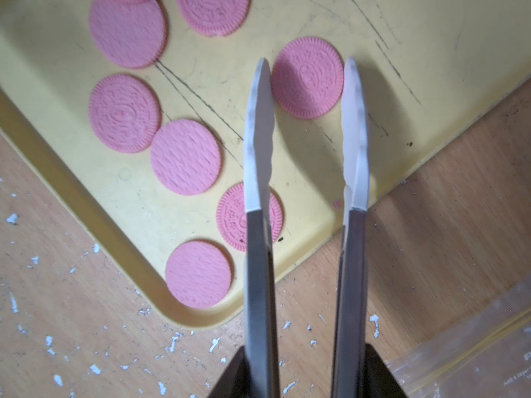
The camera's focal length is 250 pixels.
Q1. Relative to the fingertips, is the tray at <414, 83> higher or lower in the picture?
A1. The tray at <414, 83> is higher in the picture.

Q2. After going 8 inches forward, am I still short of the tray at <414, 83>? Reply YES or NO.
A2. NO

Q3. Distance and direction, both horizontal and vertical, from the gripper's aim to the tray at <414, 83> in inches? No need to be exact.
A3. Needs 3 inches to the right and 3 inches up to point at the tray at <414, 83>.

